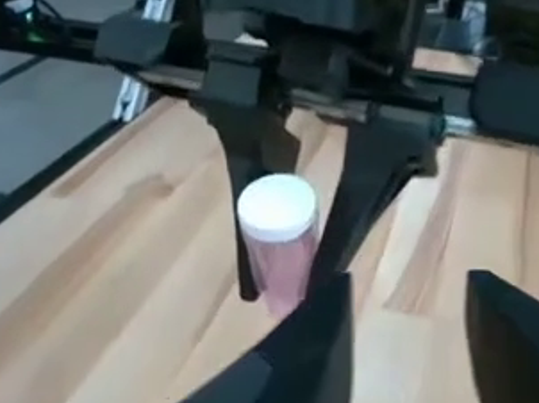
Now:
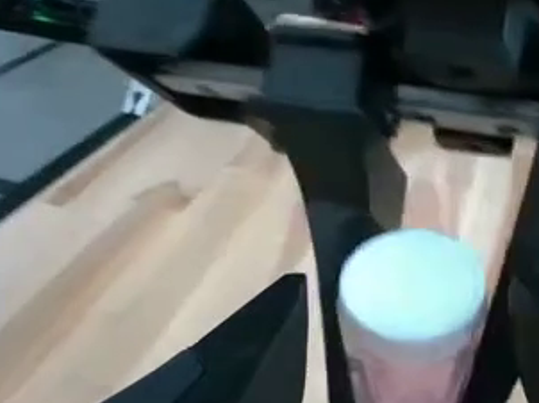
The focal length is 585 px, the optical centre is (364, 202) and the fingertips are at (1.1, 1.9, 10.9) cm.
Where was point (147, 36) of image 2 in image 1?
[130, 53]
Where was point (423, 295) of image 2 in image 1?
[285, 208]
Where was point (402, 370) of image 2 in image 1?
[277, 251]
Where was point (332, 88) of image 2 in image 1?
[242, 90]
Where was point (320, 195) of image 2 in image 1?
[232, 152]
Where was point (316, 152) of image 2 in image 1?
[234, 127]
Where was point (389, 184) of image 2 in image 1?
[280, 145]
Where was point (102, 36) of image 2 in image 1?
[100, 53]
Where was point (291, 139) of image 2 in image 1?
[218, 119]
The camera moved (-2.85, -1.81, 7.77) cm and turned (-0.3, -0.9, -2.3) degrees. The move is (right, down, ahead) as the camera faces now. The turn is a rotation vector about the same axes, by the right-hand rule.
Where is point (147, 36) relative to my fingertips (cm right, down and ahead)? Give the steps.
Same point in image 1: (130, 53)
Lens distortion: small, but the parallax is too slight for a reliable depth
Depth by eye ~ 12.8 cm
Right of the camera = (x - centre x) * depth / focal length = (147 - 364) * 12.8 / 585 = -4.7 cm
Down from the camera = (y - centre y) * depth / focal length = (36 - 202) * 12.8 / 585 = -3.6 cm
Offset = (right, down, depth) - fingertips = (-4.7, -3.6, 12.8) - (1.1, 1.9, 10.9) = (-5.8, -5.5, 1.9) cm
Between the fingers? no
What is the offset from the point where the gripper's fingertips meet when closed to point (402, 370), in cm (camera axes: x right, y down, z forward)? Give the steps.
Same point in image 1: (277, 251)
Lens distortion: small
Without the rotation = (277, 251) rotated by (0.3, 0.9, 2.3) degrees = (285, 244)
Disparity in y = 244 - 370 = -126 px
Pixels from centre = 244 - 202 = 42 px
Depth = (focal length * move down - pixels from centre * move ahead) / disparity = (585 * (-1.81) - 42 * 7.77) / (-126) = (-1058.85 - 326.34) / (-126) = -1385.19 / (-126) = 11.0 cm
Right of the camera = (x - centre x) * depth / focal length = (402 - 364) * 11.0 / 585 = 0.7 cm
Down from the camera = (y - centre y) * depth / focal length = (370 - 202) * 11.0 / 585 = 3.2 cm
Offset = (right, down, depth) - fingertips = (0.7, 3.2, 11.0) - (1.1, 1.9, 10.9) = (-0.4, 1.3, 0.1) cm
Between the fingers? maybe
